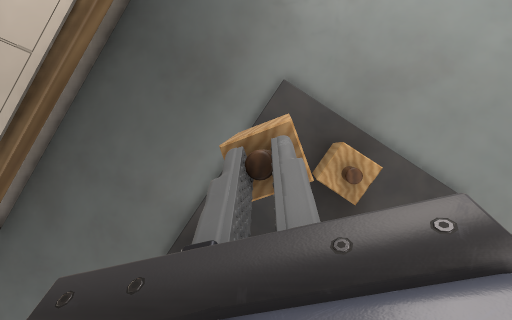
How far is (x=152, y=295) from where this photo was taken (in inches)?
2.47

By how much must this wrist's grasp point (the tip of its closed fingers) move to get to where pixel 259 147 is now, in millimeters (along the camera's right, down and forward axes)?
(-1, -6, 7)

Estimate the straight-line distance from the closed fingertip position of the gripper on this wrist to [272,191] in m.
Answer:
0.023

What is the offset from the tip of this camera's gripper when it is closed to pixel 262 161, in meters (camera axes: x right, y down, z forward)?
(0.000, 0.003, -0.018)

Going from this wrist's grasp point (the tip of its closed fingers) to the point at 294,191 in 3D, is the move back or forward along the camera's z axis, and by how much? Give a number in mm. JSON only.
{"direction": "back", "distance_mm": 55}

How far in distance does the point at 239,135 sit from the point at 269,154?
0.189ft

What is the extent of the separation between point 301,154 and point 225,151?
0.046m

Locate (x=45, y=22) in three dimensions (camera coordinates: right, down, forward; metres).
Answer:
(-0.144, -0.094, 0.186)

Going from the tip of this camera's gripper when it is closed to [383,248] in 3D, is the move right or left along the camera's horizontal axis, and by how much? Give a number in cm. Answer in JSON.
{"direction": "right", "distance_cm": 2.3}

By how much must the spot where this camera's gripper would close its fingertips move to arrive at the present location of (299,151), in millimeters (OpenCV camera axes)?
(22, -3, 3)

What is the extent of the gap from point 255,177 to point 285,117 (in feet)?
0.224

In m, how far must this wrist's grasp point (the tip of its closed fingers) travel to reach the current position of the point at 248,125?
0.233

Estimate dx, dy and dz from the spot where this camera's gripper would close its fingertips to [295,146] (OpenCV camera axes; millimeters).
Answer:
(20, -6, 3)

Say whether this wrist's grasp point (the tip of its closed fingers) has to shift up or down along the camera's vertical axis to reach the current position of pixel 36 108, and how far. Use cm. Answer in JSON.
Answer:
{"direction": "up", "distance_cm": 3.7}

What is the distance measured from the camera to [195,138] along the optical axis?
396mm

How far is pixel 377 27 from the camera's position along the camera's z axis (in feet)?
1.158

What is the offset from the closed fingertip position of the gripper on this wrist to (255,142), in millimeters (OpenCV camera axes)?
(-4, -9, 7)

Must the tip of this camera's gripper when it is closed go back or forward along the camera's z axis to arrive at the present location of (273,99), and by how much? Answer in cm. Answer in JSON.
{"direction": "forward", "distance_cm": 20.9}

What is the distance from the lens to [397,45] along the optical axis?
13.80 inches

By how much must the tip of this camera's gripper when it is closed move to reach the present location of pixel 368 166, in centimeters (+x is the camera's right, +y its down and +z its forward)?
(11.0, 0.8, 11.8)
